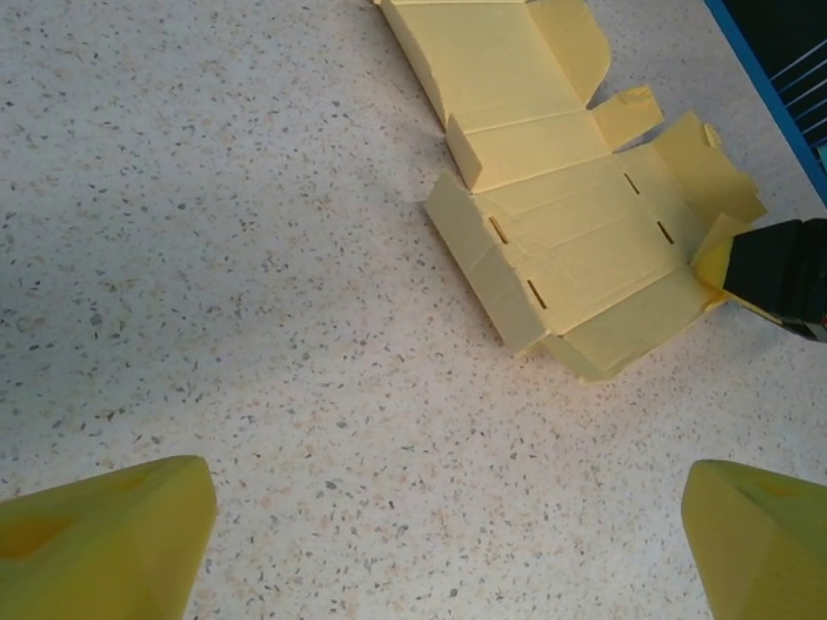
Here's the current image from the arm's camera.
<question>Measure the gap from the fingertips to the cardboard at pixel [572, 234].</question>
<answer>Approx. 28.4 centimetres</answer>
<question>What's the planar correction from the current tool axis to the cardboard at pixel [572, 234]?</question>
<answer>8.2 centimetres to the right; 5.7 centimetres down</answer>
